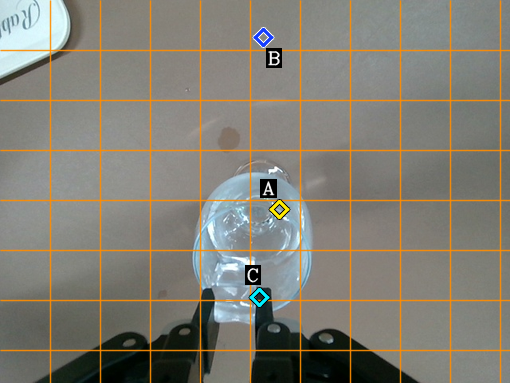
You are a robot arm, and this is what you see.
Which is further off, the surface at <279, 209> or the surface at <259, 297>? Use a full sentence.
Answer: Out of the surface at <279, 209> and the surface at <259, 297>, the one further from the camera is the surface at <279, 209>.
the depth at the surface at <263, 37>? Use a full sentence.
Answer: The camera is separated from the surface at <263, 37> by 0.321 m.
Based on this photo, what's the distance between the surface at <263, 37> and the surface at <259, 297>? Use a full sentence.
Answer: A straight line from the surface at <263, 37> to the surface at <259, 297> would be 0.276 m long.
